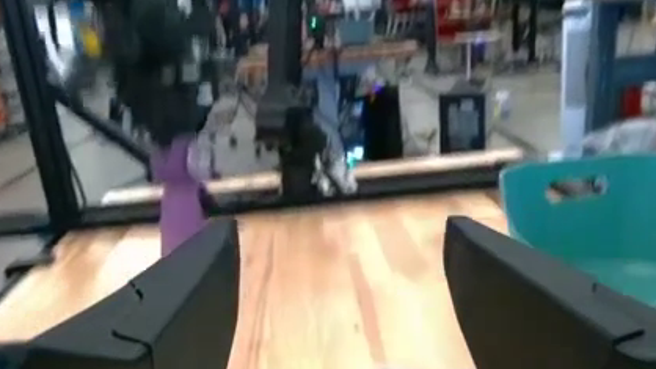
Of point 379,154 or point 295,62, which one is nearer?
point 295,62

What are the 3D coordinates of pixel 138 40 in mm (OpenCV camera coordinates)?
(-184, -140, 475)

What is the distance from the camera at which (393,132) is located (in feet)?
10.138

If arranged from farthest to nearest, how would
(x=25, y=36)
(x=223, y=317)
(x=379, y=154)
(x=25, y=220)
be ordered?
1. (x=379, y=154)
2. (x=25, y=220)
3. (x=25, y=36)
4. (x=223, y=317)

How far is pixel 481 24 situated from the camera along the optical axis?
193.16 inches

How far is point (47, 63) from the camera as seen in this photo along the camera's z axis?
68.1 centimetres

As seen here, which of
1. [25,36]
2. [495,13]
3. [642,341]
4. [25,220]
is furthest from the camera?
[495,13]

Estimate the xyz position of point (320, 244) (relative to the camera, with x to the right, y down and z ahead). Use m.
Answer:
(-0.011, 0.074, 0.646)

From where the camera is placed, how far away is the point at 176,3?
48.4 cm

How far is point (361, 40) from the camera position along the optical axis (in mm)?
2393

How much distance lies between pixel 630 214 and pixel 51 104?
72.8 centimetres

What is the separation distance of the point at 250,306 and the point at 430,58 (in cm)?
481.4

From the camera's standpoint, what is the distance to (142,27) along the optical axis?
1.557ft

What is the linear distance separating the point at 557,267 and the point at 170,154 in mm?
475

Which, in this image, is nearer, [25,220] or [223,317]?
[223,317]

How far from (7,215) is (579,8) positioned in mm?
2779

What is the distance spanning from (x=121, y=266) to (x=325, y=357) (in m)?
0.327

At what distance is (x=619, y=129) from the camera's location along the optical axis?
5.875ft

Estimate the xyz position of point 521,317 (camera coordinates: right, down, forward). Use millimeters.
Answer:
(29, 20, 79)

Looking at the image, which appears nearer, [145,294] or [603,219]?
[145,294]

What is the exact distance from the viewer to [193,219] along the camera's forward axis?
530 mm

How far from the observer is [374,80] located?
287.4 centimetres

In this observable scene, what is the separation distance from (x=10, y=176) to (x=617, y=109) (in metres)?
3.741
